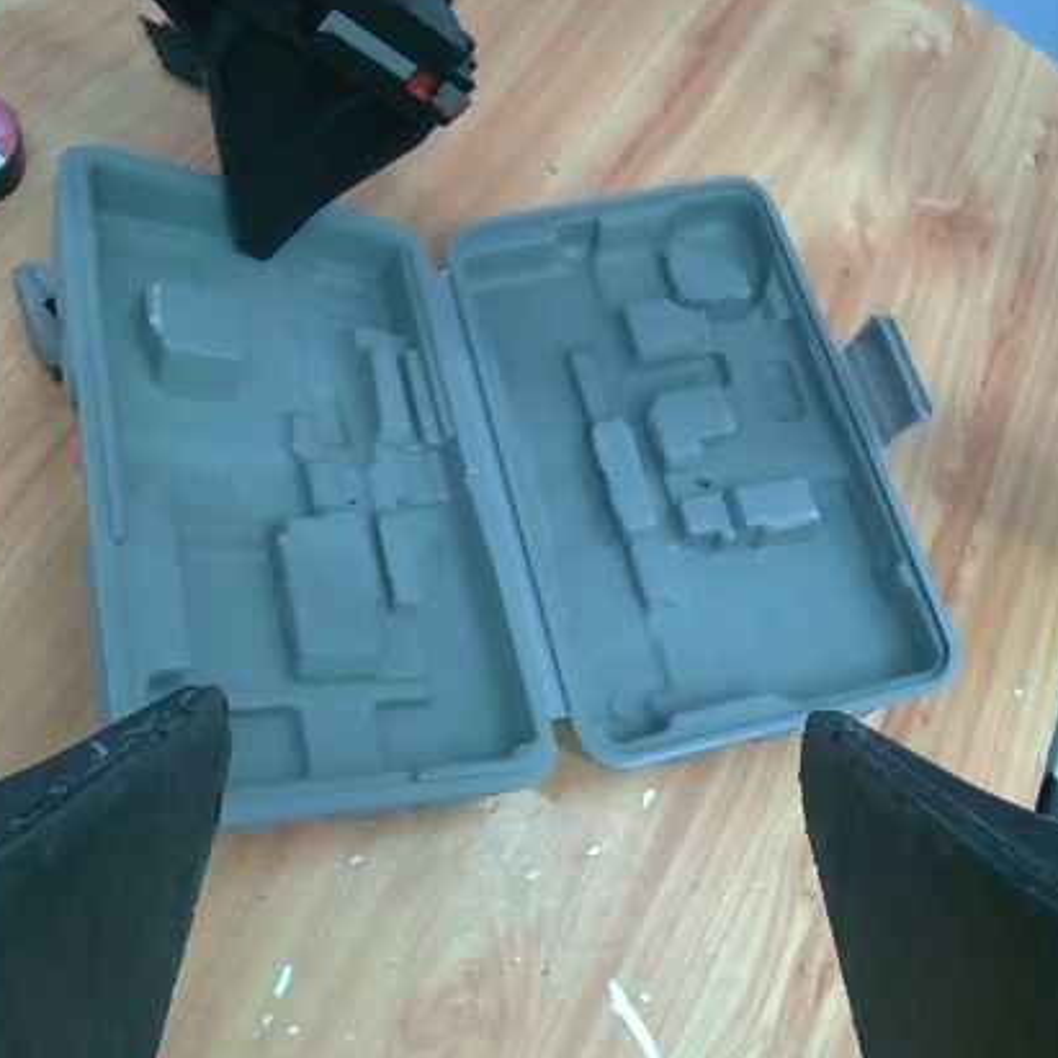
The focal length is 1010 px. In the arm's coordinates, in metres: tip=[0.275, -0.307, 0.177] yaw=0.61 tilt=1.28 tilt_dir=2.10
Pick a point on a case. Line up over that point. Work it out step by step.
Case: at (423, 508)
Going straight down, the gripper lands at: (372, 865)
Gap right in the picture ≈ 0.003 m
Gap up in the picture ≈ 0.104 m
Picture right, in the arm's axes = (cos(yaw), sin(yaw)) = (cos(0.61), sin(0.61)) = (0.820, 0.573)
Picture up, in the arm's axes = (-sin(yaw), cos(yaw)) = (-0.573, 0.820)
Move = gap right × picture right + gap up × picture up = 0.003 × (0.820, 0.573) + 0.104 × (-0.573, 0.820) = (-0.057, 0.087) m
Target = tip + move = (0.275, -0.307) + (-0.057, 0.087) = (0.218, -0.220) m
Length of the move = √((-0.057)² + 0.087²) = 0.104 m
Lined up before the move (within 0.02 m)? 0.104 ≥ 0.02, so no
